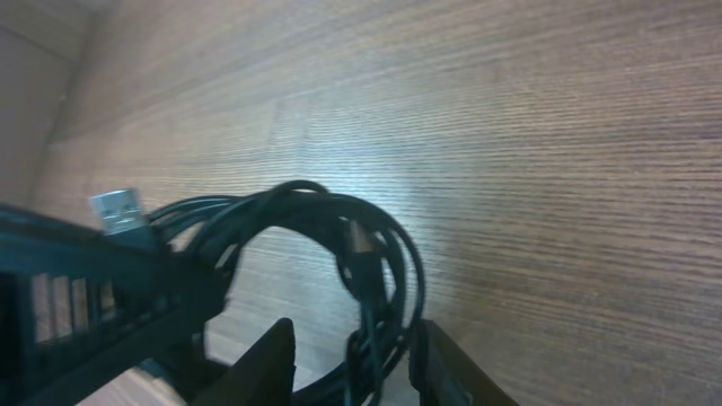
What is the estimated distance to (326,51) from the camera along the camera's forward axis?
0.273 m

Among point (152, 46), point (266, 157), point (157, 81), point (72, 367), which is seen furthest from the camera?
point (152, 46)

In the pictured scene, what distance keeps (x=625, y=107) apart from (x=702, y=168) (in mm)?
36

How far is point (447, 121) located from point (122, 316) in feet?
0.557

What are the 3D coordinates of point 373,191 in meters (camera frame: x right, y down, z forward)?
(0.010, -0.007, 0.216)

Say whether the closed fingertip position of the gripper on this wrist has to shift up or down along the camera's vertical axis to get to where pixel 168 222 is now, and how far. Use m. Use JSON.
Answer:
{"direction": "up", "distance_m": 0.028}

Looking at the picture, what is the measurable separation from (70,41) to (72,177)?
32.0 cm

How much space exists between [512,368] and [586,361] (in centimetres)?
2.8

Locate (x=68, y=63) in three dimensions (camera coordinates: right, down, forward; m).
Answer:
(-0.537, -0.258, 0.673)

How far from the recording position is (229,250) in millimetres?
130

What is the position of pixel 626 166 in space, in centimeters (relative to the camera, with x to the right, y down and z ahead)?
(11.0, -1.5, 14.7)

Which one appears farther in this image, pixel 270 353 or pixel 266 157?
pixel 266 157

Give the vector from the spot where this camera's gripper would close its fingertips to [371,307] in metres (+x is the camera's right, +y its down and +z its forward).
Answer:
(0.005, 0.002, 0.034)

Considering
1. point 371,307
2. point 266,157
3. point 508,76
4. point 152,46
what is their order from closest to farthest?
point 371,307
point 508,76
point 266,157
point 152,46

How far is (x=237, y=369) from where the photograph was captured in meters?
0.065

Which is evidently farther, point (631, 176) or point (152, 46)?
point (152, 46)

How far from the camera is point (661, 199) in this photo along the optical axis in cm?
13.8

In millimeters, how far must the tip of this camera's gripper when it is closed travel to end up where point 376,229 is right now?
44

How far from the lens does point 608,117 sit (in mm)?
155

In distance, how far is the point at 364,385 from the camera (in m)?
0.132

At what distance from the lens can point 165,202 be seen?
1.164 feet

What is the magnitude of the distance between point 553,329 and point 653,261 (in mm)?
45

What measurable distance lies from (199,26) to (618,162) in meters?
0.432

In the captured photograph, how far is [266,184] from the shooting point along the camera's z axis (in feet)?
0.899

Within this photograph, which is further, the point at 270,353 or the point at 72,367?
the point at 72,367

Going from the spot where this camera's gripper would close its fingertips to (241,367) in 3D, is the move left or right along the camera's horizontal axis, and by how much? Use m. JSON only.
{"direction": "left", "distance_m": 0.021}

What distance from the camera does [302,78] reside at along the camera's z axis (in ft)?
0.922
